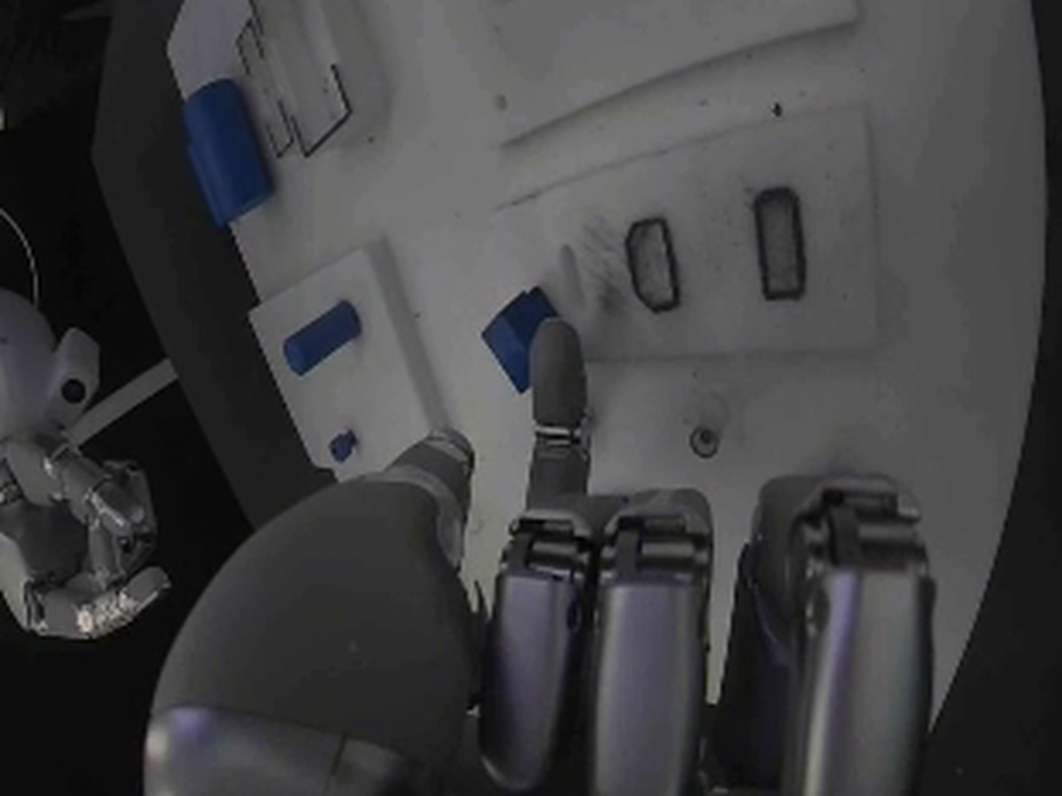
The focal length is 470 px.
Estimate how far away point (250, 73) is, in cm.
18.8
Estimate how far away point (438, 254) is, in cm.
19.1
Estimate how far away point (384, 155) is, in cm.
18.2
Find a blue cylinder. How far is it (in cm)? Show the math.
Location: (233, 175)
Edges: (203, 88), (245, 214)
Span in the image = √((245 - 203)² + (214 - 88)²) = 133 px
Real span ≈ 6.2 cm
Distance = focal length · real span / span in the image = 470 · 6.2 / 133 = 21.9 cm
